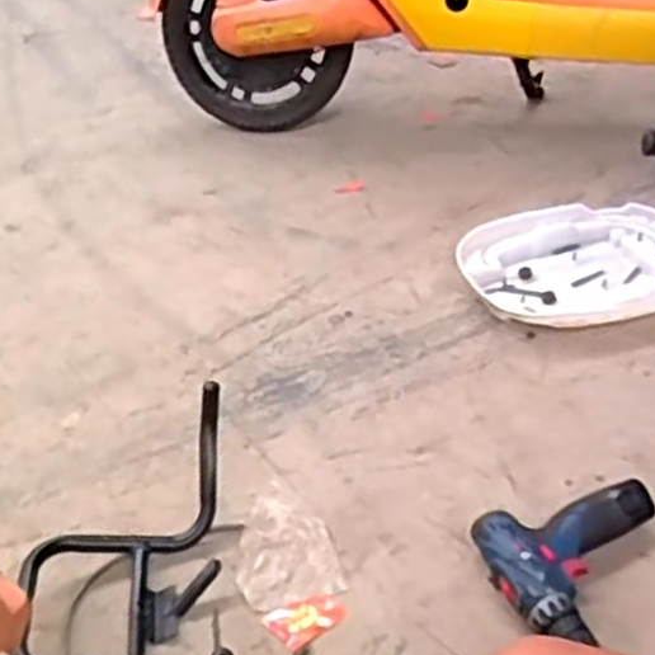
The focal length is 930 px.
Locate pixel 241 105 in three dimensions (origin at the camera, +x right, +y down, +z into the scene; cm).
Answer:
(-16.2, -41.8, 174.9)

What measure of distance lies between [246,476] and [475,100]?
3.425 feet

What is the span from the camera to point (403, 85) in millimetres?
1877

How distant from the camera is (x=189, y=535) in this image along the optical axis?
949mm

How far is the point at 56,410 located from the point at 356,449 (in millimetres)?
377

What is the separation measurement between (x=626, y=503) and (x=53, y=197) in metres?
1.091

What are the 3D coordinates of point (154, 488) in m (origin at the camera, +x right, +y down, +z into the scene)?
(-0.194, 0.179, 1.044)

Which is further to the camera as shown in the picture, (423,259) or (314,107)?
(314,107)

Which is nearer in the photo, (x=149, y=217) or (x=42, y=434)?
(x=42, y=434)

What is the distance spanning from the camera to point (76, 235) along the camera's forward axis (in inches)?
58.60

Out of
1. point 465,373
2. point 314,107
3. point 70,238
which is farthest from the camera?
point 314,107

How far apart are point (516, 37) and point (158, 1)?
2.085 feet

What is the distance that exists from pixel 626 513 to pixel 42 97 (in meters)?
1.517

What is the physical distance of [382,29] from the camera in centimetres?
155.7

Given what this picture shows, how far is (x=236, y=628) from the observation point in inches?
34.82

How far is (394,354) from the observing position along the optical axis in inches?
47.33

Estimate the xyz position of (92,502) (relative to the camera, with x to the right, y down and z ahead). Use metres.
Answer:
(-0.259, 0.192, 1.028)

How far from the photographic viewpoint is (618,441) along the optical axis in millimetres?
1061

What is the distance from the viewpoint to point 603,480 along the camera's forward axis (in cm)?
100.9

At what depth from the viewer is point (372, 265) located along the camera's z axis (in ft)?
4.481

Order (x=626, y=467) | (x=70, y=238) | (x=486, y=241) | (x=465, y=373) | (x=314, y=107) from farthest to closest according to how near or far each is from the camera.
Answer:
1. (x=314, y=107)
2. (x=70, y=238)
3. (x=486, y=241)
4. (x=465, y=373)
5. (x=626, y=467)

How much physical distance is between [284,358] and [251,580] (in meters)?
0.357
